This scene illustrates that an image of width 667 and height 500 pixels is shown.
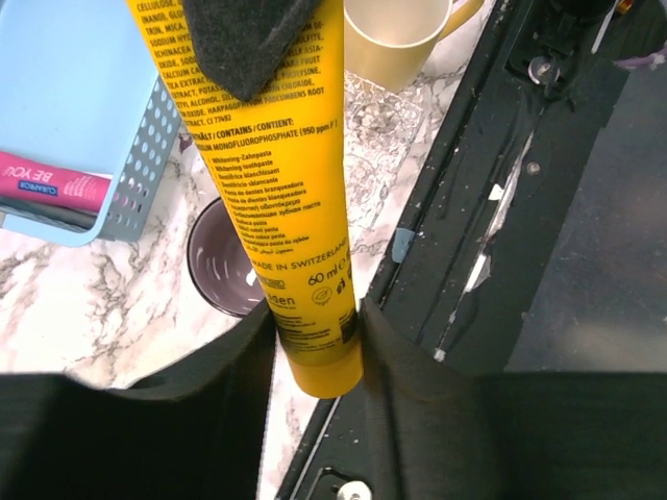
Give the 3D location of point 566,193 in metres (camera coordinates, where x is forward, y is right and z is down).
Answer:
(0.385, 0.218, -0.059)

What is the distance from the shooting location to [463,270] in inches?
14.75

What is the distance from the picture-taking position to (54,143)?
1.197 feet

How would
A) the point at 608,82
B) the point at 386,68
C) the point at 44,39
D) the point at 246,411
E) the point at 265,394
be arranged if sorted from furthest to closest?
the point at 608,82, the point at 44,39, the point at 386,68, the point at 265,394, the point at 246,411

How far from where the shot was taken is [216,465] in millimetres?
80

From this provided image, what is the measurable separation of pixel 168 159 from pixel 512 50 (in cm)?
34.7

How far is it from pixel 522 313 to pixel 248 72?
1.170 feet

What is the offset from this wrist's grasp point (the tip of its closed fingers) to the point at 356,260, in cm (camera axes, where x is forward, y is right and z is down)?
(22.3, 2.5, -1.4)

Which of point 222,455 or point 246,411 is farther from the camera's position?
point 246,411

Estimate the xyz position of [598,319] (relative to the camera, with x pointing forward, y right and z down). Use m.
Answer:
(0.374, 0.242, 0.059)

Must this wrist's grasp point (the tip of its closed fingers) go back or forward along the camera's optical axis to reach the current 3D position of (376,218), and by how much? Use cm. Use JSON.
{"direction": "forward", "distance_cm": 22.7}

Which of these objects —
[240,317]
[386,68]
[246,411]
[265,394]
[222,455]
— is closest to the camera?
[222,455]

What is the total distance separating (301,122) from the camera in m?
0.092

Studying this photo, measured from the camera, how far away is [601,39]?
1.328 ft

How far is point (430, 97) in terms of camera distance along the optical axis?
0.391m

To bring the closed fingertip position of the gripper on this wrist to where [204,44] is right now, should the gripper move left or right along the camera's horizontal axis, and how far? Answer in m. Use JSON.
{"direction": "left", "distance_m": 0.019}

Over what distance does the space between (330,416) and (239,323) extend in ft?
0.893

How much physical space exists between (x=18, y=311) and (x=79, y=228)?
0.316 feet

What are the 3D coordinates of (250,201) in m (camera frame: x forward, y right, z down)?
(0.101, -0.021, -0.013)

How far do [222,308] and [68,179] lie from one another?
184 mm

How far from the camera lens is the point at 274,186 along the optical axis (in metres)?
0.098

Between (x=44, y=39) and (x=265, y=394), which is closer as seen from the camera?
(x=265, y=394)

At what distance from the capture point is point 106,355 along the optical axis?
35.2 centimetres

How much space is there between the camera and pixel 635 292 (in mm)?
378

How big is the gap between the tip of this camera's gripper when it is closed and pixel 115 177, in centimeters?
21.4

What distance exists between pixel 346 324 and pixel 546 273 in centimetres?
31.1
